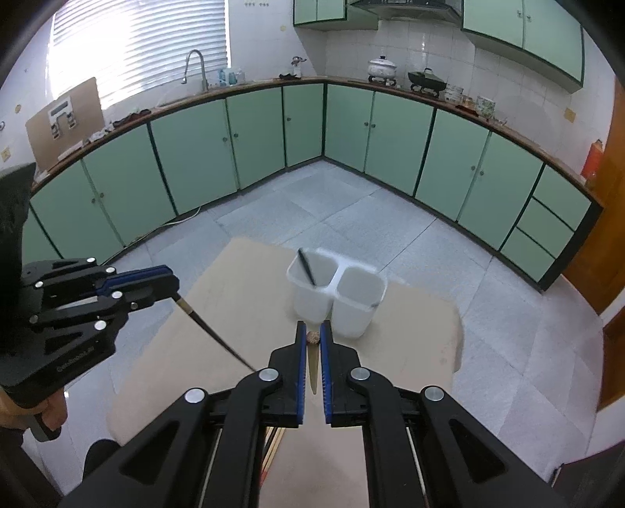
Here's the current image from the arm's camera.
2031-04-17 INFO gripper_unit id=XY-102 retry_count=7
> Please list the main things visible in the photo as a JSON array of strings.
["robot grippers", "white two-compartment holder", "beige table", "green cabinets", "countertop", "faucet", "window blinds", "white pot", "black pan", "range hood", "tiled floor"]
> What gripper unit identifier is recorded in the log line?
The recorded gripper unit identifier is XY-102.
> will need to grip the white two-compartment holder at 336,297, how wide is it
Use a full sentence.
Width-wise, the white two-compartment holder at 336,297 comes in at 14.6 cm.
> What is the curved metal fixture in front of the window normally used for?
It is normally used for dispensing water at a sink.
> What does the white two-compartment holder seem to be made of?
White plastic
